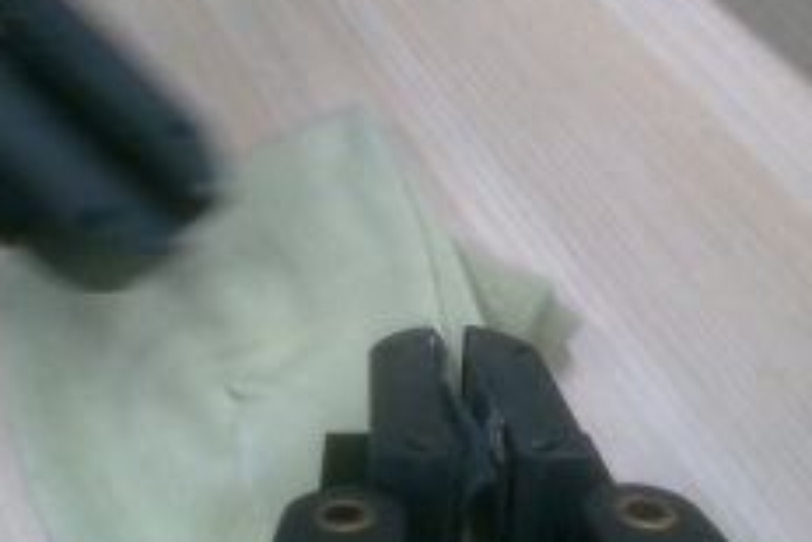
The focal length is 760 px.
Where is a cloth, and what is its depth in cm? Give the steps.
Pixel: (215, 358)
Opposite edges: (23, 472), (500, 263)
Size in pixels = √((500 - 23)² + (472 - 263)²) = 521 px
True size ≈ 9.7 cm
Distance = focal length · true size / size in pixels = 760 · 9.7 / 521 = 14.1 cm
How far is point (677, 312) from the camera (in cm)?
14.1
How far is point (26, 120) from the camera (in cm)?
9.7
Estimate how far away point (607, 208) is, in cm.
15.3
